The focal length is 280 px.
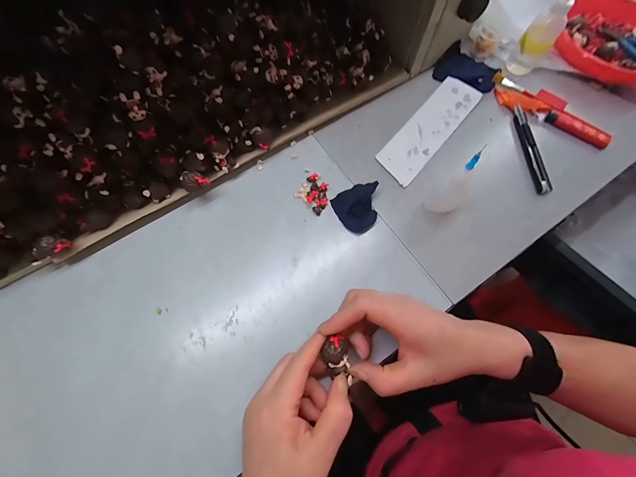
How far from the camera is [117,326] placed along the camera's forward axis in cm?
27.7

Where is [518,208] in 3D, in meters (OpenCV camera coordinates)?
(0.240, -0.036, 0.336)

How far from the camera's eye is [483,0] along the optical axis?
1.112 feet

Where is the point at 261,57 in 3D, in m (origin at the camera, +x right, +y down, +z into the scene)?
(-0.064, -0.204, 0.318)

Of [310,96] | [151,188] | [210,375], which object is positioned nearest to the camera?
[210,375]

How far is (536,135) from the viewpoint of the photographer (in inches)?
14.60

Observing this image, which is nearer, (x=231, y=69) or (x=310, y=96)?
(x=231, y=69)

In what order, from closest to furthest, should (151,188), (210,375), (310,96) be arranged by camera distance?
(210,375)
(151,188)
(310,96)

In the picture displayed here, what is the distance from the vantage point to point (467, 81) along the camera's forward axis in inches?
15.64

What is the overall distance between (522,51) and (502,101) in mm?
69

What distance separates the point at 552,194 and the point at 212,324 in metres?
0.415

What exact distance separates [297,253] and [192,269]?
0.114m

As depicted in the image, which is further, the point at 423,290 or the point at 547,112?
the point at 547,112

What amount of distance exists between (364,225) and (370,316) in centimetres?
12.5

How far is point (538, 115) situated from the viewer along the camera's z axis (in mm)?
390

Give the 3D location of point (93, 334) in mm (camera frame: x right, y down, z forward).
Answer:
(-218, 93, 272)

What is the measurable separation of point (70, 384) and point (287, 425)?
20.9cm

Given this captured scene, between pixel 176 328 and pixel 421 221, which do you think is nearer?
pixel 176 328

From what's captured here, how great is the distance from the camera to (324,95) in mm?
365

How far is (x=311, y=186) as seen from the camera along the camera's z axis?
0.338 meters

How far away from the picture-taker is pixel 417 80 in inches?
16.07

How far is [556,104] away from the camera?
38.8cm

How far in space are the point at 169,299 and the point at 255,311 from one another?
9.0cm
